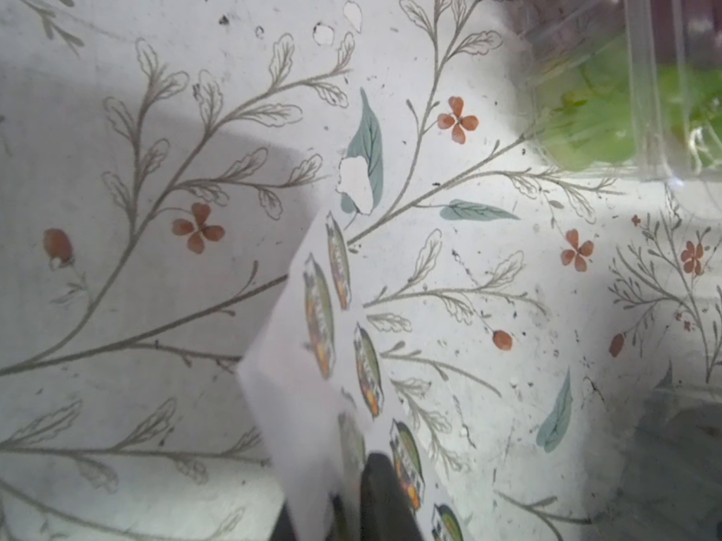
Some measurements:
Input: From this vantage point, how far off is point (519, 156)?
Output: 15.4cm
Input: How far off is point (15, 113) from whoever took this picture?
Output: 10.8cm
Input: Camera distance of point (353, 86)?
Output: 13.4cm
Input: Which object has the greater depth, point (263, 5) or point (449, 268)?
Output: point (449, 268)
Input: camera to point (215, 75) distance pls
Output: 12.2cm
Input: Point (151, 196) is how far from the camera?
Output: 11.9cm
Input: How far apart are point (15, 113) and point (353, 86) in real space, point to point?
Output: 8.5cm
